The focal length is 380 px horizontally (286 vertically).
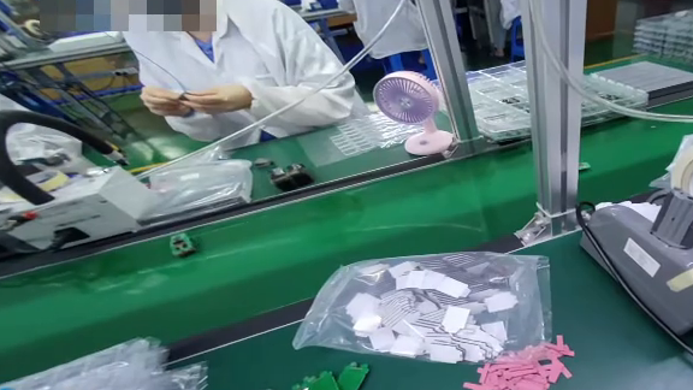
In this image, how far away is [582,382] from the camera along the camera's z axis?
0.966ft

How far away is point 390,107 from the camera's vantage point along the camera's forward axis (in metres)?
0.777

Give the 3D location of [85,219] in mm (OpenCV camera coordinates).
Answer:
(-409, 70, 879)

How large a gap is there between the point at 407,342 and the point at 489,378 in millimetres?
108

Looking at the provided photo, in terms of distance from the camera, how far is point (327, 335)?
1.509 feet

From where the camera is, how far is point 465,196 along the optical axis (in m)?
0.872

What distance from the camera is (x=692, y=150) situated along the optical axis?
0.840ft

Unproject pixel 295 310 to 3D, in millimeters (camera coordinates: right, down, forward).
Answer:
(-65, 207, 556)

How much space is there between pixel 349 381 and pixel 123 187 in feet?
2.115

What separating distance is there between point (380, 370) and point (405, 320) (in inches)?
2.88

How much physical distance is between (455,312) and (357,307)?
0.133 metres

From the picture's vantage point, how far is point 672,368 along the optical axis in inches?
10.63

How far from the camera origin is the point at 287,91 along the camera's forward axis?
1093 mm

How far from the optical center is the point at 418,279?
1.509 feet

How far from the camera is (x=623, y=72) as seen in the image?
89.6cm

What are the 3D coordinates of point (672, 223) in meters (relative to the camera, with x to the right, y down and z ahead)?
(0.270, 0.027, 0.255)
